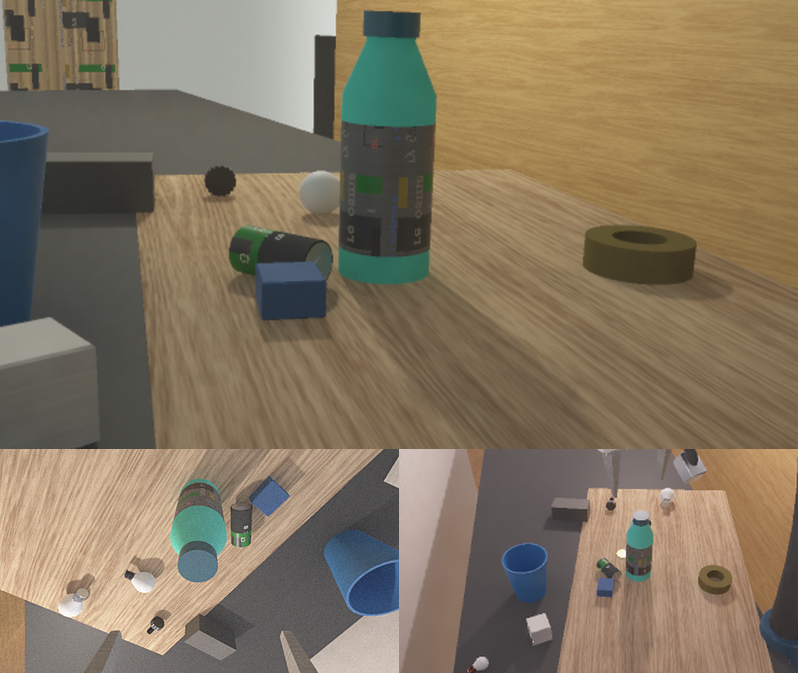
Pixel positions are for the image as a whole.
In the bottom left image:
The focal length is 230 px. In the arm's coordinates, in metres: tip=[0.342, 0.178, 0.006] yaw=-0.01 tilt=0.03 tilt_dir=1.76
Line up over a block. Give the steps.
Block: pixel (268, 496)
Where the gripper would land: (201, 575)
Error right in the image ≈ 0.077 m
Error up in the image ≈ 0.018 m
Image right, in the arm's axes = (cos(yaw), sin(yaw)) = (cos(-0.01), sin(-0.01)) = (1.000, -0.010)
Image up, in the arm's axes = (-sin(yaw), cos(yaw)) = (0.010, 1.000)
Move = error right × image right + error up × image up = 0.077 × (1.000, -0.010) + 0.018 × (0.010, 1.000) = (0.077, 0.017) m
Goal = tip + move = (0.342, 0.178) + (0.077, 0.017) = (0.419, 0.195) m
Distance to move = √(0.077² + 0.017²) = 0.079 m
Lined up already (within 0.02 m)? 0.079 ≥ 0.02, so no
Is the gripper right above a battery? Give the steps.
Battery: pixel (240, 524)
Where the gripper would land: (201, 575)
Error right in the image ≈ 0.047 m
Error up in the image ≈ -0.014 m (as if seen from straight overhead; perspective puts the point's pixel above the landing spot)
Image right, in the arm's axes = (cos(yaw), sin(yaw)) = (cos(-0.01), sin(-0.01)) = (1.000, -0.010)
Image up, in the arm's axes = (-sin(yaw), cos(yaw)) = (0.010, 1.000)
Move = error right × image right + error up × image up = 0.047 × (1.000, -0.010) + (-0.014) × (0.010, 1.000) = (0.047, -0.014) m
Goal = tip + move = (0.342, 0.178) + (0.047, -0.014) = (0.389, 0.164) m
Distance to move = √(0.047² + (-0.014)²) = 0.049 m
Lined up (within 0.02 m)? 0.049 ≥ 0.02, so no
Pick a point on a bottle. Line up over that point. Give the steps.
Bottle: pixel (198, 530)
Where the gripper would land: (201, 575)
Error right in the image ≈ -0.002 m
Error up in the image ≈ 0.025 m
Image right, in the arm's axes = (cos(yaw), sin(yaw)) = (cos(-0.01), sin(-0.01)) = (1.000, -0.010)
Image up, in the arm's axes = (-sin(yaw), cos(yaw)) = (0.010, 1.000)
Move = error right × image right + error up × image up = -0.002 × (1.000, -0.010) + 0.025 × (0.010, 1.000) = (-0.002, 0.025) m
Goal = tip + move = (0.342, 0.178) + (-0.002, 0.025) = (0.340, 0.203) m
Distance to move = √((-0.002)² + 0.025²) = 0.025 m
Lined up already (within 0.02 m)? 0.025 ≥ 0.02, so no
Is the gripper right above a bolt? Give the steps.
Bolt: pixel (156, 625)
Where the gripper would land: (201, 575)
Error right in the image ≈ -0.077 m
Error up in the image ≈ -0.203 m
Image right, in the arm's axes = (cos(yaw), sin(yaw)) = (cos(-0.01), sin(-0.01)) = (1.000, -0.010)
Image up, in the arm's axes = (-sin(yaw), cos(yaw)) = (0.010, 1.000)
Move = error right × image right + error up × image up = -0.077 × (1.000, -0.010) + (-0.203) × (0.010, 1.000) = (-0.079, -0.202) m
Goal = tip + move = (0.342, 0.178) + (-0.079, -0.202) = (0.263, -0.024) m
Distance to move = √((-0.079)² + (-0.202)²) = 0.217 m
Lined up (within 0.02 m)? 0.217 ≥ 0.02, so no
